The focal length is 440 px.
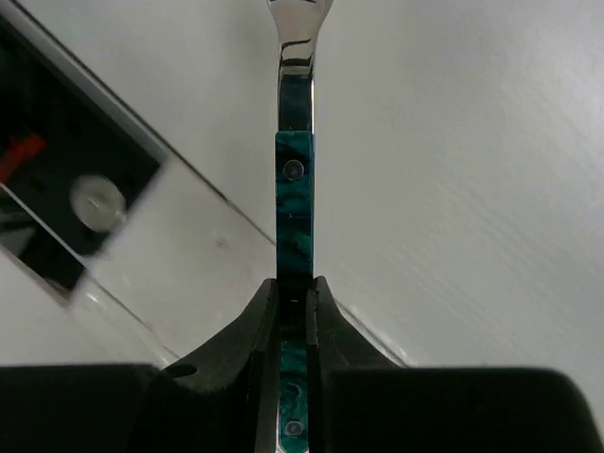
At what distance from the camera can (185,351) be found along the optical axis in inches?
9.68

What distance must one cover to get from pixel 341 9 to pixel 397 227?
10.7cm

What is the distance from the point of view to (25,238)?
26.1cm

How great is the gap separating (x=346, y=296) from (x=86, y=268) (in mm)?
153

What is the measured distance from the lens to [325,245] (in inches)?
8.79

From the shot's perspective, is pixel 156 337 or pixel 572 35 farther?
pixel 156 337

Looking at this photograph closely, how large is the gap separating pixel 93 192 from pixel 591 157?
0.824 feet

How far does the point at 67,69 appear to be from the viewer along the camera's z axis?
0.236 meters

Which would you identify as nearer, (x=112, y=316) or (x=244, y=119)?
(x=244, y=119)

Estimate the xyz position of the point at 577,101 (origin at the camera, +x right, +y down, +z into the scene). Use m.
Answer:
(0.122, -0.056, 0.188)

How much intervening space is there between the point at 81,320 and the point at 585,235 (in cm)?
27.6

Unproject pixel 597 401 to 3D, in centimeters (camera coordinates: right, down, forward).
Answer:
(14.7, 8.7, 20.8)

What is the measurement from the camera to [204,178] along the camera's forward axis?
0.231m

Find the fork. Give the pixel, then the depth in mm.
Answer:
(294, 183), 125 mm

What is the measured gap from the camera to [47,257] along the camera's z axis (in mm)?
260

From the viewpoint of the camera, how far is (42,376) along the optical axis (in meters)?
0.033

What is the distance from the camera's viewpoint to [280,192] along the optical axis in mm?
126

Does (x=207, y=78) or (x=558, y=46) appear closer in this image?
(x=558, y=46)
